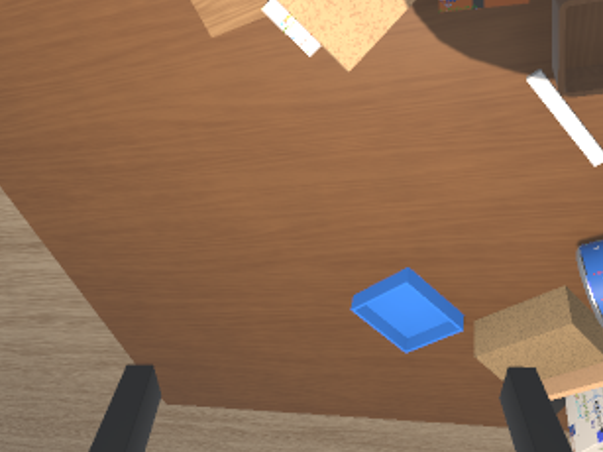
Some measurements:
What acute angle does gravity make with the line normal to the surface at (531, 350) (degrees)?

~1°

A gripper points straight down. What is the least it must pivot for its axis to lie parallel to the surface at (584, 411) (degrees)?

~0°

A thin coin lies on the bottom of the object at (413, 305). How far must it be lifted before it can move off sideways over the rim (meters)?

~0.020 m

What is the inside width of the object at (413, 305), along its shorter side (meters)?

~0.085 m

